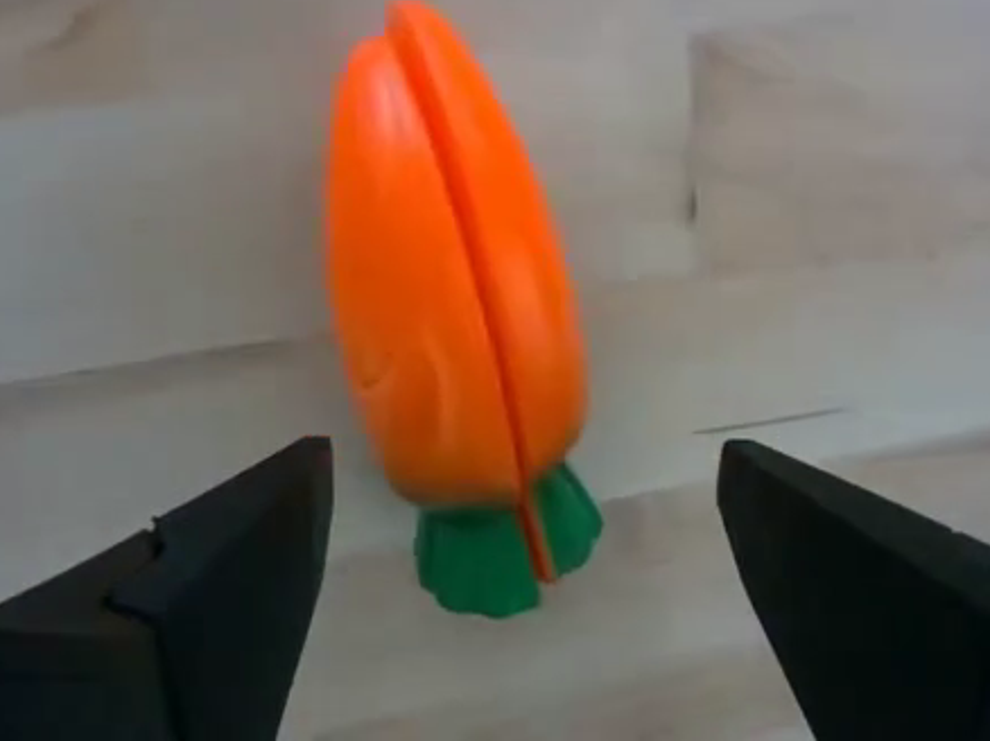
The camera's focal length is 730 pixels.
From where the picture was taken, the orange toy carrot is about 10 cm away.
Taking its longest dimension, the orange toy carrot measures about 9 cm.
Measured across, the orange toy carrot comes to 3 cm.
